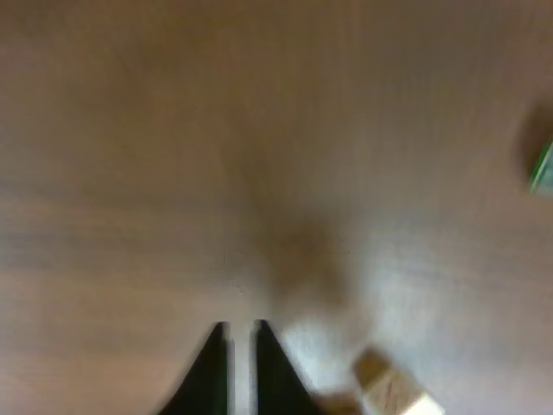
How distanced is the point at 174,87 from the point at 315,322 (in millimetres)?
152

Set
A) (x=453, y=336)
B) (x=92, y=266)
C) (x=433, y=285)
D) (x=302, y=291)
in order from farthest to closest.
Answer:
(x=453, y=336), (x=433, y=285), (x=302, y=291), (x=92, y=266)

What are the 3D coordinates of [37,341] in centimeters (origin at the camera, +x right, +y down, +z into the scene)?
(-11.9, 6.7, 17.6)

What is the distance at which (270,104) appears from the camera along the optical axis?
17.7cm

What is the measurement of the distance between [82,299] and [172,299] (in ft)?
0.144

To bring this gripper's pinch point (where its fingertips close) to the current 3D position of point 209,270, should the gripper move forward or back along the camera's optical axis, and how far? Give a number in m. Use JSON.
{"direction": "forward", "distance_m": 0.098}

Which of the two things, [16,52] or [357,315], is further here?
[357,315]

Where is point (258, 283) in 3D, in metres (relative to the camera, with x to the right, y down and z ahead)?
(-0.010, 0.041, 0.205)

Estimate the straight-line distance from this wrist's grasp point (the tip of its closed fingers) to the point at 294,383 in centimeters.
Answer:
3.3

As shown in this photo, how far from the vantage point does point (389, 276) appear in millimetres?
232

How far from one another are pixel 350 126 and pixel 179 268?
0.371ft

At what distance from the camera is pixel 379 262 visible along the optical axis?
0.226 metres

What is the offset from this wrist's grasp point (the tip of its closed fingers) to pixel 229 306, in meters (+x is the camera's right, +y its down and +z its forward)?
(-0.017, 0.020, 0.109)

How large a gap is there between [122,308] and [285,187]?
103 millimetres

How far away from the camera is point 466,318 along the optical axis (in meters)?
0.263

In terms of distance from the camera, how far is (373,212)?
0.214m

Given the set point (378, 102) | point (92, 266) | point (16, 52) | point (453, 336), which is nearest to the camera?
point (16, 52)

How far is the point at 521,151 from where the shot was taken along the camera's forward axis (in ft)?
0.765

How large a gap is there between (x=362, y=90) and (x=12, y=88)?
0.157 meters

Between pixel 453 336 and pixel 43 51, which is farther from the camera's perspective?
pixel 453 336

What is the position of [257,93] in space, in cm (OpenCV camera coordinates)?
(-0.9, -5.3, 17.4)

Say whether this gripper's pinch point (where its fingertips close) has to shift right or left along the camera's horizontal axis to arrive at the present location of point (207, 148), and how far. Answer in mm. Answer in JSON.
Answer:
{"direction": "left", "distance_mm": 23}

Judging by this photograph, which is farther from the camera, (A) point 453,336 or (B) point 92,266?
(A) point 453,336

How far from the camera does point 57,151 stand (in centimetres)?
15.4

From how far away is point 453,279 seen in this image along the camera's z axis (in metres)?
0.249

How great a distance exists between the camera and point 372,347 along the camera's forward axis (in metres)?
0.246

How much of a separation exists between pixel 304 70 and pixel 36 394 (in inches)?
8.41
